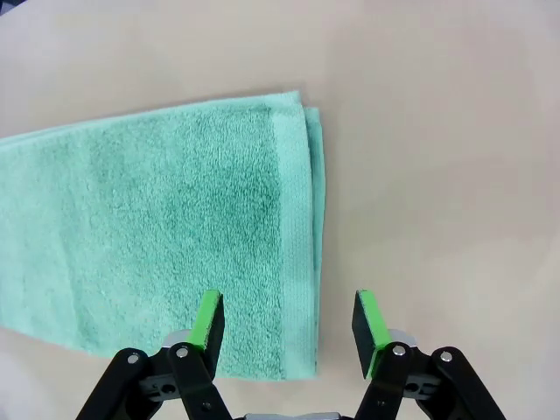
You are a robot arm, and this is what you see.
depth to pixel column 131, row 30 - 16.0 centimetres
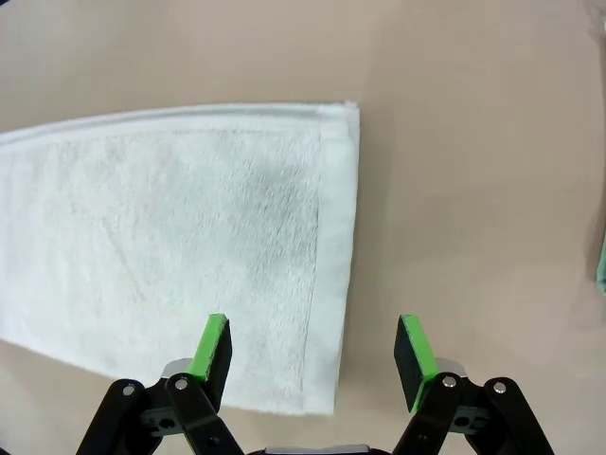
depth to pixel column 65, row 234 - 19.6 centimetres
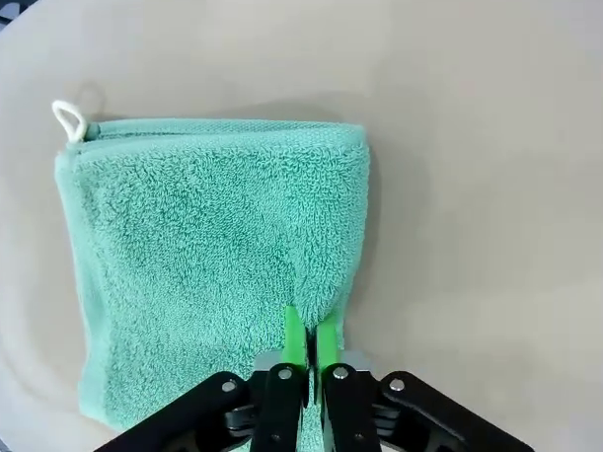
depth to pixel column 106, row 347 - 17.0 centimetres
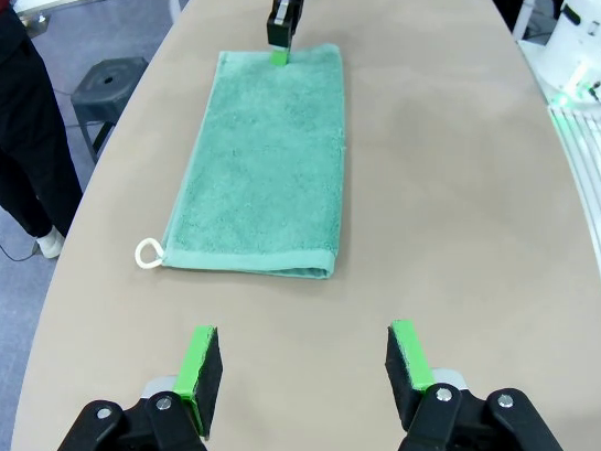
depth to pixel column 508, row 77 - 52.3 centimetres
